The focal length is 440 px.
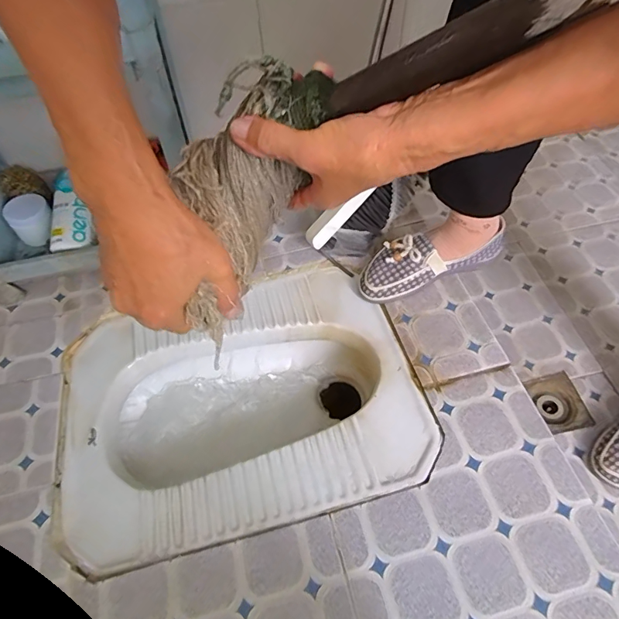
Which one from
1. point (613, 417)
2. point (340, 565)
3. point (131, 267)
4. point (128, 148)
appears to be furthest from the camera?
point (613, 417)

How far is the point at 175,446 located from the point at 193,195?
1.565 feet

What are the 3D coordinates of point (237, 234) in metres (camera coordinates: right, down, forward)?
(-0.054, -0.056, 0.327)

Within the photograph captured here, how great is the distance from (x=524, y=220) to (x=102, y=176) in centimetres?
89.0

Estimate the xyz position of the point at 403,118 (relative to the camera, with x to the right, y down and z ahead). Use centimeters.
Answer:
(5.9, -11.9, 27.3)

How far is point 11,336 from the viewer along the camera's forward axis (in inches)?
27.15

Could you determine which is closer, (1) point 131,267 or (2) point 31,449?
(1) point 131,267

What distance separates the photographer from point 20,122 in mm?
751

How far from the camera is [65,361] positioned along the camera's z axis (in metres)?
0.666

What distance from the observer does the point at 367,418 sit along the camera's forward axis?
58.8cm

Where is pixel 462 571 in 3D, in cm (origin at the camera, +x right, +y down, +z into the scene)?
(16.9, 28.9, 48.1)

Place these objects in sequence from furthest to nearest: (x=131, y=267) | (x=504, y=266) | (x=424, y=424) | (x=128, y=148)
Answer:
(x=504, y=266)
(x=424, y=424)
(x=131, y=267)
(x=128, y=148)

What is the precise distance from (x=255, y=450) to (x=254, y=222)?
0.459m

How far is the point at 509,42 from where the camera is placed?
25.6cm

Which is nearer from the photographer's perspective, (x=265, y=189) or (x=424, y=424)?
(x=265, y=189)

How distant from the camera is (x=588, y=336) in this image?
2.499ft

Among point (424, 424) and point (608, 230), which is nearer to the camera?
point (424, 424)

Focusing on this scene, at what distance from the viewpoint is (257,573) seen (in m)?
0.491

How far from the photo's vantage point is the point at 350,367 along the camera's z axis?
78.0 cm

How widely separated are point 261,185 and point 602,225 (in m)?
0.874

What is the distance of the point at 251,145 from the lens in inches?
11.69

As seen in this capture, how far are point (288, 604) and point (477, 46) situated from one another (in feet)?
1.758

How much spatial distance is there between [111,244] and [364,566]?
43.3cm
